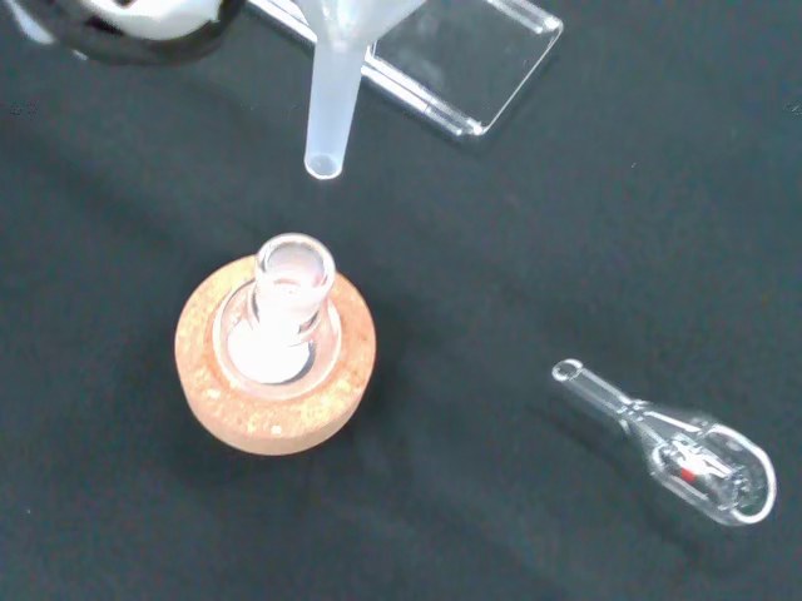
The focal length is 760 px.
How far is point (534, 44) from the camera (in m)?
0.44
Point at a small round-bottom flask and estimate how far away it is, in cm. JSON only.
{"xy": [277, 337], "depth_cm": 29.1}
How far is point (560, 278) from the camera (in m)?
0.38
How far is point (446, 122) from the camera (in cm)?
40.4
